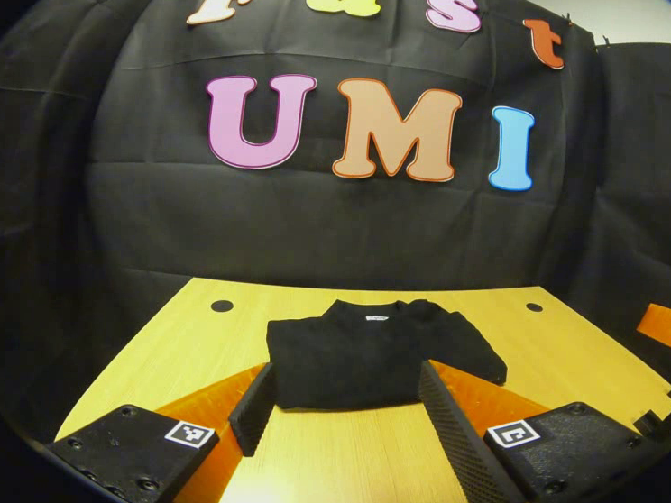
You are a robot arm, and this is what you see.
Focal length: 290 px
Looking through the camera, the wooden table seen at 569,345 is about 16.6 inches away.
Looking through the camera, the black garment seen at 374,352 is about 19.2 inches away.
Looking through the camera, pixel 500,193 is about 30.4 inches away.
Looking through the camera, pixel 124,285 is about 32.3 inches away.
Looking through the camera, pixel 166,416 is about 3.1 inches away.
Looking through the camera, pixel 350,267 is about 32.7 inches away.
